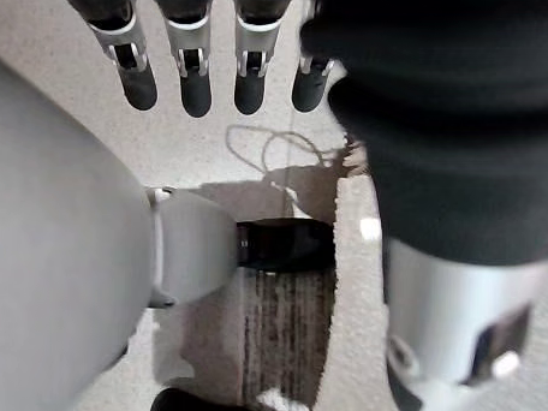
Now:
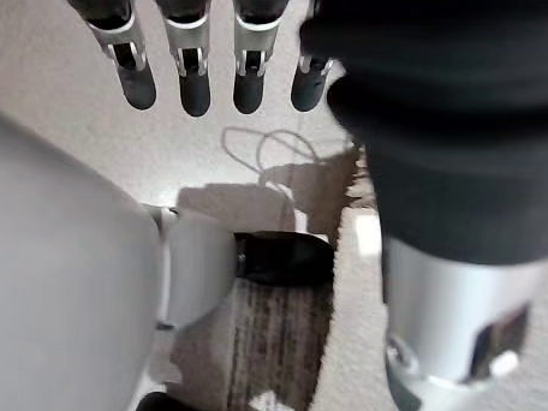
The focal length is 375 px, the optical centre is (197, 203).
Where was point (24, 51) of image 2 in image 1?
[16, 63]
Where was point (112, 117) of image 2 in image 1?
[107, 120]
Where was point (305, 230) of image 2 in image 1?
[306, 215]
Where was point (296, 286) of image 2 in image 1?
[302, 271]
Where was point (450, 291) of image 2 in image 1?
on the gripper
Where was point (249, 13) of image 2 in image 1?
on the gripper
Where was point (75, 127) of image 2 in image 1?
hidden
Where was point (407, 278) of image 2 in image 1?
on the gripper
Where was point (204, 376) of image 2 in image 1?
[218, 369]
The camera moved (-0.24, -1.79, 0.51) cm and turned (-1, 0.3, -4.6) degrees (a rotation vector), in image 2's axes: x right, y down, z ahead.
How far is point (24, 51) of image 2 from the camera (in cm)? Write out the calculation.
Same point in image 1: (16, 63)
Lens distortion: small
Without the rotation = (16, 63) rotated by (1, -0.3, 4.6) degrees = (24, 41)
Shift in y = 41 - 51 = -10 px
Pixels from centre = 41 - 203 = -162 px
Depth = (focal length * move down - pixels from centre * move ahead) / shift = (375 * (-1.79) - (-162) * 0.51) / (-10) = (-671.25 - (-82.62)) / (-10) = -588.63 / (-10) = 58.9 cm
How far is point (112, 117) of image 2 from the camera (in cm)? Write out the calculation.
Same point in image 1: (107, 120)
Lens distortion: small
Without the rotation = (107, 120) rotated by (1, -0.3, 4.6) degrees = (112, 106)
Shift in y = 106 - 117 = -11 px
Pixels from centre = 106 - 203 = -97 px
Depth = (focal length * move down - pixels from centre * move ahead) / shift = (375 * (-1.79) - (-97) * 0.51) / (-11) = (-671.25 - (-49.47)) / (-11) = -621.78 / (-11) = 56.5 cm
